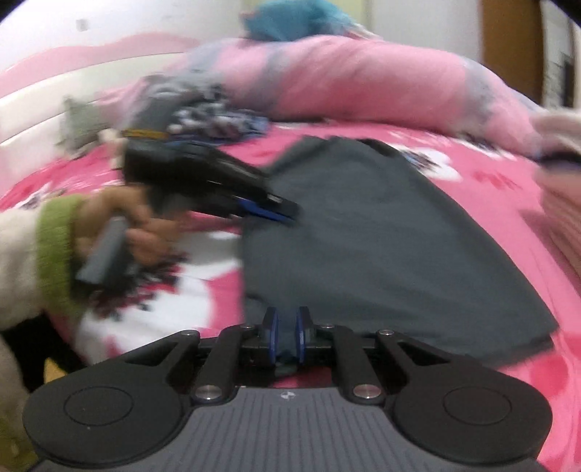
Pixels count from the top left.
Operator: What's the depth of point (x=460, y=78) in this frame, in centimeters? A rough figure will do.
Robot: 54
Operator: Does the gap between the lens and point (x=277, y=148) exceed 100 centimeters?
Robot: no
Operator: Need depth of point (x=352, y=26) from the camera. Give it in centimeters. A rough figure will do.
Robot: 72
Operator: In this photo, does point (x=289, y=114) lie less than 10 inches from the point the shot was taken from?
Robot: no
